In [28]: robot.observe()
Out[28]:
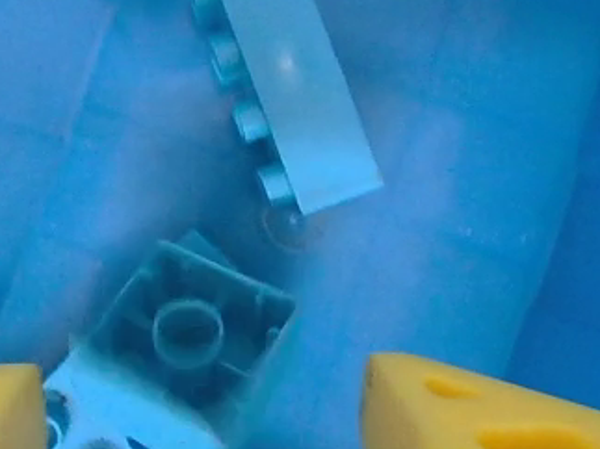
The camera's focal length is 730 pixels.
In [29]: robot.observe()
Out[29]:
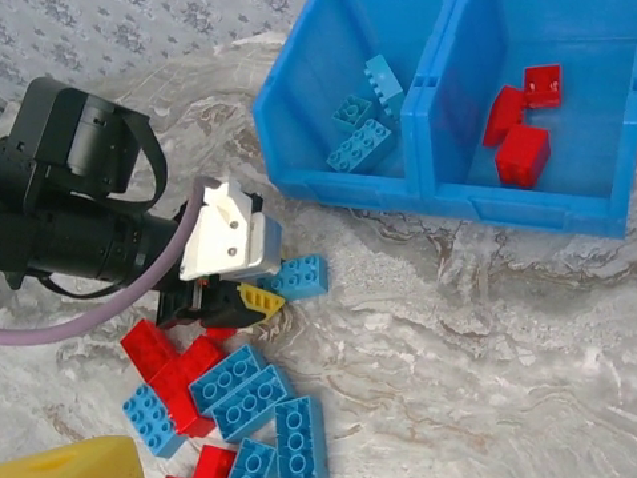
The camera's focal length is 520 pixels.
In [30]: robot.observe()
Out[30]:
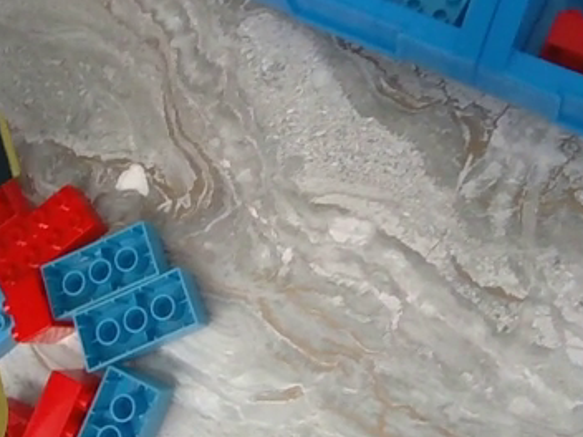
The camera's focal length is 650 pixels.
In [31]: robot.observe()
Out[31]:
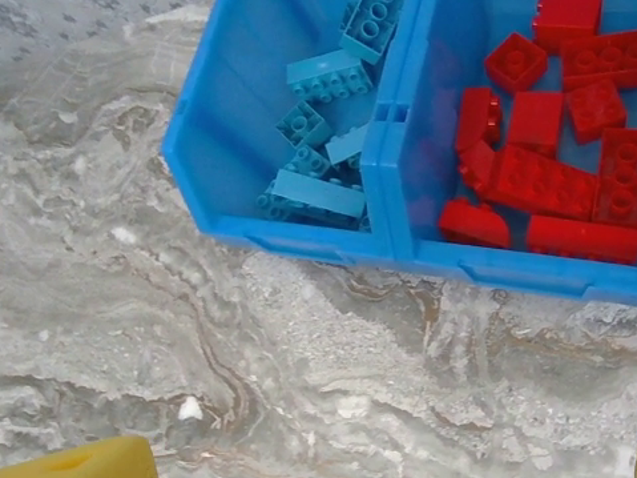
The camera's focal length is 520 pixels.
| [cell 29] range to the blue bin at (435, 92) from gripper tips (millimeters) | 330 |
